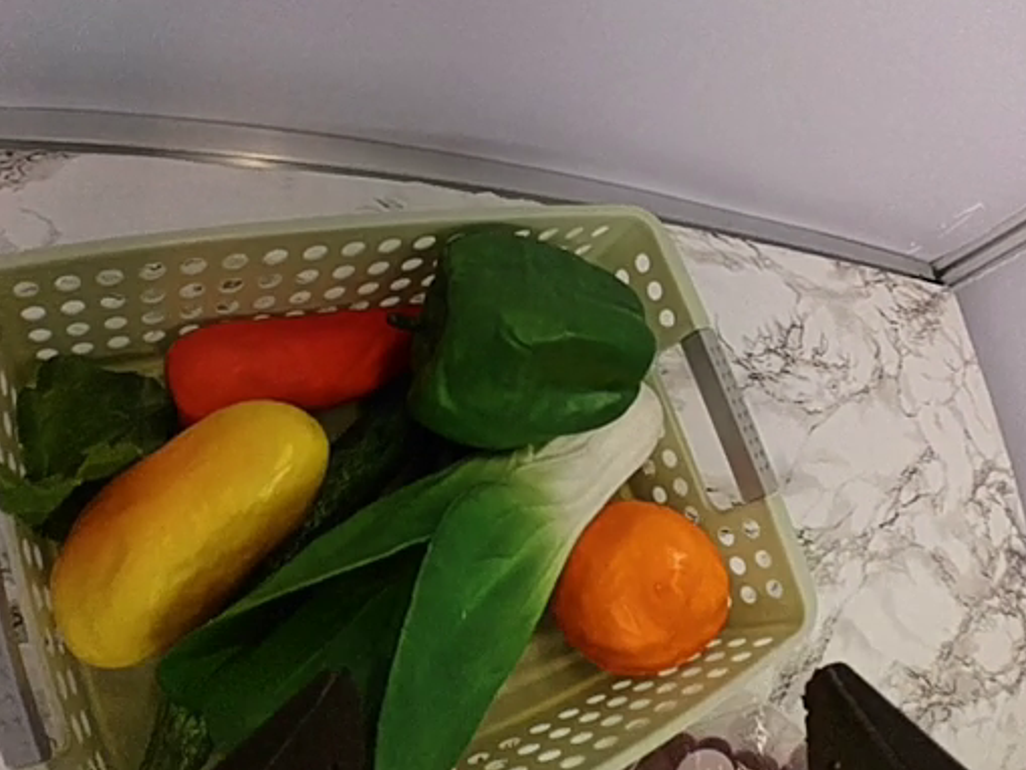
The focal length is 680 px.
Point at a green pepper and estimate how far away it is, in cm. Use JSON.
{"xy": [531, 345], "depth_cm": 22.8}
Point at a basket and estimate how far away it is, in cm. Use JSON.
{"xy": [567, 724], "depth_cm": 24.4}
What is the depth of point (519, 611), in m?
0.208
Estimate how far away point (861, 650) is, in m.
0.395
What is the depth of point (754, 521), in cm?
28.7
